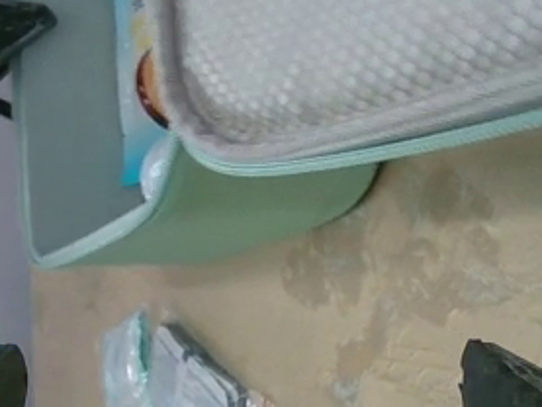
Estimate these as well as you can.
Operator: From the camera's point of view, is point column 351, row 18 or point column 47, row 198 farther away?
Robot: point column 47, row 198
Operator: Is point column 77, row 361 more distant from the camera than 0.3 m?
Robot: Yep
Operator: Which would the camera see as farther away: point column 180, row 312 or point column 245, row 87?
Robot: point column 180, row 312
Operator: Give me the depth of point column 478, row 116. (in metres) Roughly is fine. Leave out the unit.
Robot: 0.16
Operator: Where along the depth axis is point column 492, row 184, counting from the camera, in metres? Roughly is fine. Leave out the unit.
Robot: 0.23
